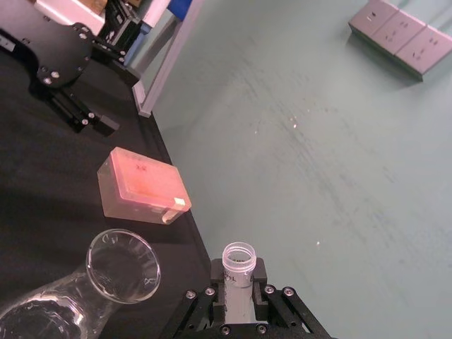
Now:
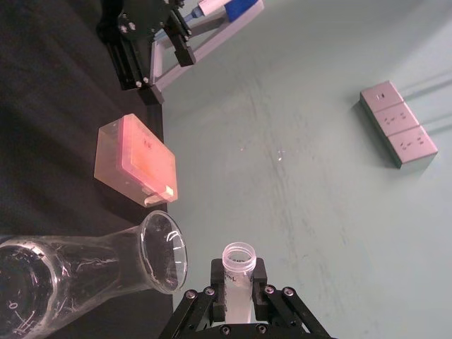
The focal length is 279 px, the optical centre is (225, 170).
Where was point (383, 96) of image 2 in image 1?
[374, 15]
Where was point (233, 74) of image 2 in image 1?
[221, 65]
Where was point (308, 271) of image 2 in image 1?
[364, 224]
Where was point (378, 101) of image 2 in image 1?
[371, 22]
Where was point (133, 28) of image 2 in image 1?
[57, 76]
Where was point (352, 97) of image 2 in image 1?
[343, 32]
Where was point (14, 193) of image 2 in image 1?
[31, 257]
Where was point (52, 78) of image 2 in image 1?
[37, 147]
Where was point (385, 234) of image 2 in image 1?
[432, 156]
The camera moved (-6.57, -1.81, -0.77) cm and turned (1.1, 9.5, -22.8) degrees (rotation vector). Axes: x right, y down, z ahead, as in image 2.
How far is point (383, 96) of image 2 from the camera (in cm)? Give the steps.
In image 1: (374, 15)
Lens distortion: small
Corrected for the turn = (374, 15) rotated by (-1.1, -9.5, 22.8) degrees = (361, 89)
Parallax in x = 361 - 383 = -22 px
Pixels from centre = 361 - 225 = 136 px
Depth = (focal length × move right - pixels from centre × move ahead) / parallax = (279 × (-6.57) - 136 × (-0.77)) / (-22) = (-1833.03 - (-104.72)) / (-22) = -1728.31 / (-22) = 78.6 cm
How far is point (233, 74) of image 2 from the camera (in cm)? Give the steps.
In image 1: (221, 65)
Lens distortion: small
Corrected for the turn = (221, 65) rotated by (-1.1, -9.5, 22.8) degrees = (216, 68)
Parallax in x = 216 - 233 = -17 px
Pixels from centre = 216 - 225 = -9 px
Depth = (focal length × move right - pixels from centre × move ahead) / parallax = (279 × (-6.57) - (-9) × (-0.77)) / (-17) = (-1833.03 - 6.93) / (-17) = -1839.96 / (-17) = 108.2 cm
